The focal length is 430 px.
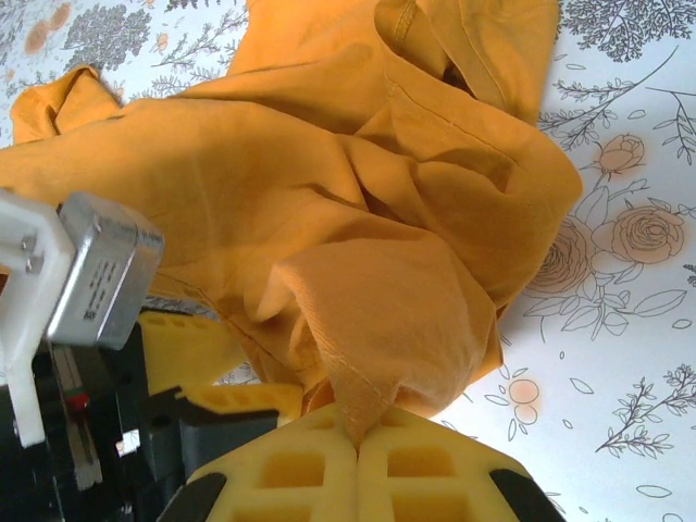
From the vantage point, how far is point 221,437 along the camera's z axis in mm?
144

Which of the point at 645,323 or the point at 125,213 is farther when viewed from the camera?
the point at 645,323

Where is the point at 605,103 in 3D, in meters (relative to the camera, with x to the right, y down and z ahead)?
(0.122, -0.075, 0.202)

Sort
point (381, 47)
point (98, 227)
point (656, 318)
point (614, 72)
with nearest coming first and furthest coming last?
point (98, 227) < point (656, 318) < point (614, 72) < point (381, 47)

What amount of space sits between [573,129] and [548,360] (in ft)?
0.367

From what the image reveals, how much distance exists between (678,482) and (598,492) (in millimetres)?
29

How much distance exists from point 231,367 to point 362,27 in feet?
0.674

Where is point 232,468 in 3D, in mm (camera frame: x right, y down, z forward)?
(-18, 32, 65)

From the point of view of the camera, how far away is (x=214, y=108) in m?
0.234

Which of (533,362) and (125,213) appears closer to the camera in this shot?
(125,213)

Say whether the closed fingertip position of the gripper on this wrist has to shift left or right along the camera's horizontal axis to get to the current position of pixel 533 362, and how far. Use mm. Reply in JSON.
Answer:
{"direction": "right", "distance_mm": 83}

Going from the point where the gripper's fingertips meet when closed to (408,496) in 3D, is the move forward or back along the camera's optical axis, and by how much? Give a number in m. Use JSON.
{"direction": "back", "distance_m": 0.035}

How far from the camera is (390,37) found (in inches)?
9.00

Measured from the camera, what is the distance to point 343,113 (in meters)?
0.249

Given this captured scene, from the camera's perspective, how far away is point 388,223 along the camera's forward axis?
0.202 metres

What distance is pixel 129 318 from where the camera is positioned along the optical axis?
14.7 centimetres

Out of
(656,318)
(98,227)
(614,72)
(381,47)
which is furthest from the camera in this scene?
(381,47)

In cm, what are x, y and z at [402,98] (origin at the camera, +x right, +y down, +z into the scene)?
(2.8, -8.7, 22.7)

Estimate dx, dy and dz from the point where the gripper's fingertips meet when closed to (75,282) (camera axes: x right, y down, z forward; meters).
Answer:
(-0.084, -0.029, 0.033)

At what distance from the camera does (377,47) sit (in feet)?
0.775

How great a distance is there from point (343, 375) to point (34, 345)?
10.3 centimetres

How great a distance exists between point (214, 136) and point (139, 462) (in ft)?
0.538

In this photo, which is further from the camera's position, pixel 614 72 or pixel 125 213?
pixel 614 72

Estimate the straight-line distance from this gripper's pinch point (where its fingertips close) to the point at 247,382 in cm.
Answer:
17.6

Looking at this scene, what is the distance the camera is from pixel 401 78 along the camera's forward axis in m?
0.225

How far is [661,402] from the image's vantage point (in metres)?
0.172

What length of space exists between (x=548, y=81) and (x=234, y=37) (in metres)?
0.232
